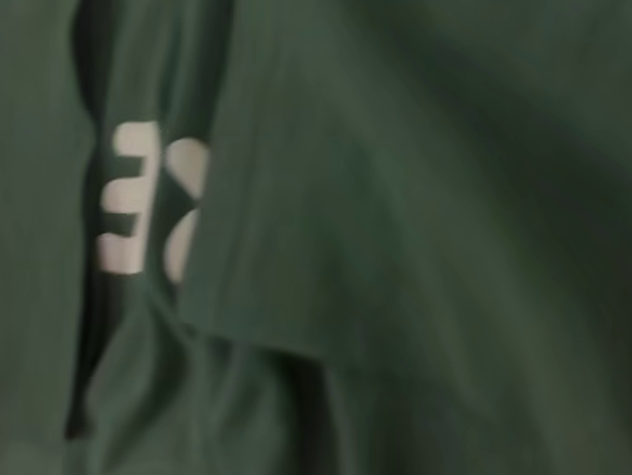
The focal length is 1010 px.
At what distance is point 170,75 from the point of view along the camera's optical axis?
34.9 cm

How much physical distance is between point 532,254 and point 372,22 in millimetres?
80

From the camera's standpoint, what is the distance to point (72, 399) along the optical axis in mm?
370

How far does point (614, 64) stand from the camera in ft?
0.71

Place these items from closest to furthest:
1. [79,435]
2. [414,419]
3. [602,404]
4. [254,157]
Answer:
[602,404] → [414,419] → [254,157] → [79,435]

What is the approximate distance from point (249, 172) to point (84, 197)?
0.11 m

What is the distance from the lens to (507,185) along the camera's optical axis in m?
0.23

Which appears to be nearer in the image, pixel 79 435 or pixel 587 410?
pixel 587 410

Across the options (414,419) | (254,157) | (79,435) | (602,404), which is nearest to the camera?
(602,404)

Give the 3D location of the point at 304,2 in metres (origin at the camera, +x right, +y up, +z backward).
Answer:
(-0.003, 0.065, -0.275)

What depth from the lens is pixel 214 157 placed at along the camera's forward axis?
0.995ft

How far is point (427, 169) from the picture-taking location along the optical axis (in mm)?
248

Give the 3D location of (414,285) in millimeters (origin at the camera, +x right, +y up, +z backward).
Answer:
(24, -12, -251)

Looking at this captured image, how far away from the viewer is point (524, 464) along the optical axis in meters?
0.23

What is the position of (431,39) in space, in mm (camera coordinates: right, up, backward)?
(29, 50, -251)

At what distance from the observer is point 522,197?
227mm

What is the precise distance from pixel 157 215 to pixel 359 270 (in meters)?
0.09

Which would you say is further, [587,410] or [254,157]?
[254,157]

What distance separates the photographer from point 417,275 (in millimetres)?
249

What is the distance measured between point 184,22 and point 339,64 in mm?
96

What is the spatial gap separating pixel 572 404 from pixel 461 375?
0.03 meters

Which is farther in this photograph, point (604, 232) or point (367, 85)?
point (367, 85)

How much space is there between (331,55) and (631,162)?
3.63 inches
